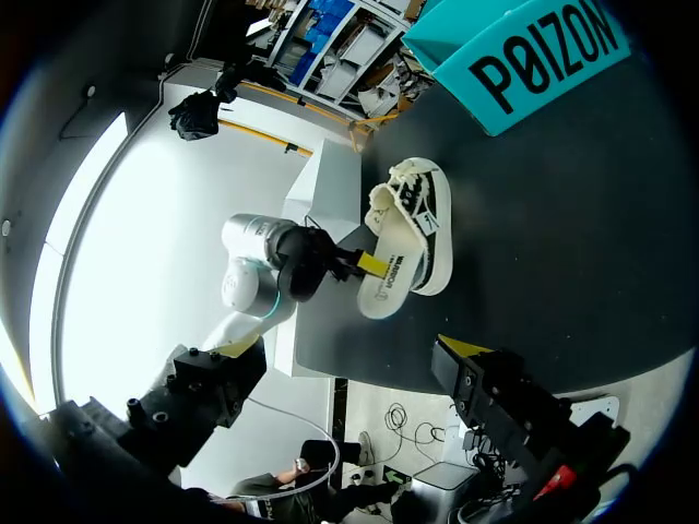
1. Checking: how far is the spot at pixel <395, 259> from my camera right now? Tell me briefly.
31 centimetres from the camera.
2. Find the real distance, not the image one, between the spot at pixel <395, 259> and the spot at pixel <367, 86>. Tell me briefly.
Close to 254 centimetres.
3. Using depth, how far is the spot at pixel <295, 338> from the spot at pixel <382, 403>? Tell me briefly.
About 74 centimetres.
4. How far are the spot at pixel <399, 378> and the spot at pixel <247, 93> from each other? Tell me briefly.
257 centimetres or so.
